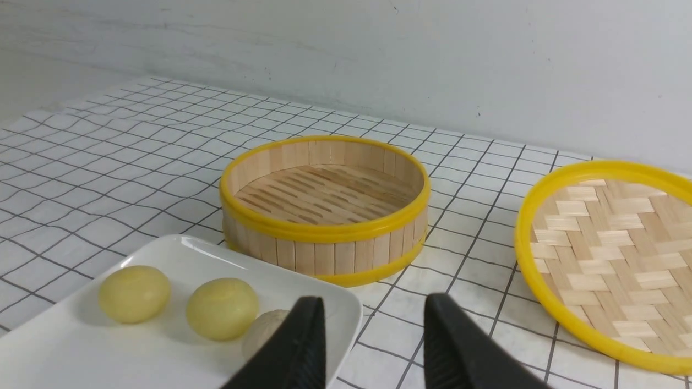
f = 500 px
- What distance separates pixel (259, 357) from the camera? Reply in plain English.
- The camera is separated from pixel (259, 357) by 0.087 m.
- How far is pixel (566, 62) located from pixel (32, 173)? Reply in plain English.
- The straight-line distance between pixel (566, 62) and pixel (32, 173) is 0.759 m.
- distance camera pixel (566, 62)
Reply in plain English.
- In camera coordinates, pixel (566, 62) has a depth of 0.702 m.
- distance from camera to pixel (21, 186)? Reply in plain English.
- In camera coordinates, pixel (21, 186) has a depth of 0.666 m.
